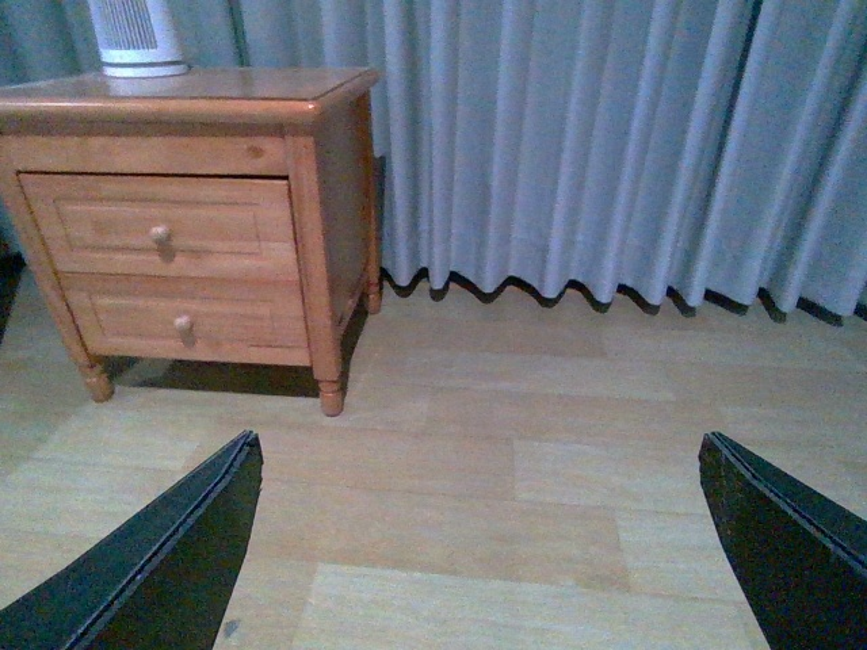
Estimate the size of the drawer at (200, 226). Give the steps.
True size: about 36.0 cm
Opposite edges: (38, 222), (291, 229)
Size in the image = sqrt((291 - 38)^2 + (229 - 222)^2) = 253 px
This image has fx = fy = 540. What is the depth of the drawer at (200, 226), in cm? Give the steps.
Depth = focal length * true size / size in the image = 540 * 36.0 / 253 = 76.8 cm
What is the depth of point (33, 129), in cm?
69.0
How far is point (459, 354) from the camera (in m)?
1.123
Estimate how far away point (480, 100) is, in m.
0.930
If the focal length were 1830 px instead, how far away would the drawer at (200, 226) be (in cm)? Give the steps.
Depth = focal length * true size / size in the image = 1830 * 36.0 / 253 = 260.4 cm
